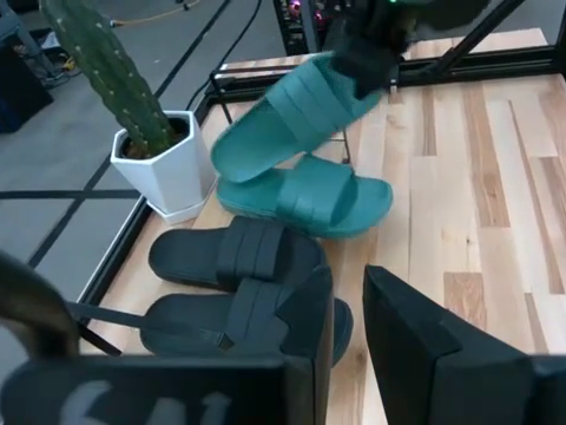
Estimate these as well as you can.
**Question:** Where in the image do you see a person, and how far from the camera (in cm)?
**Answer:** no person visible

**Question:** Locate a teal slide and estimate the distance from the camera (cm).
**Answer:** <294, 106>, 44.1 centimetres

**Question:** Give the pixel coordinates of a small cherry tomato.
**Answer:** not in frame

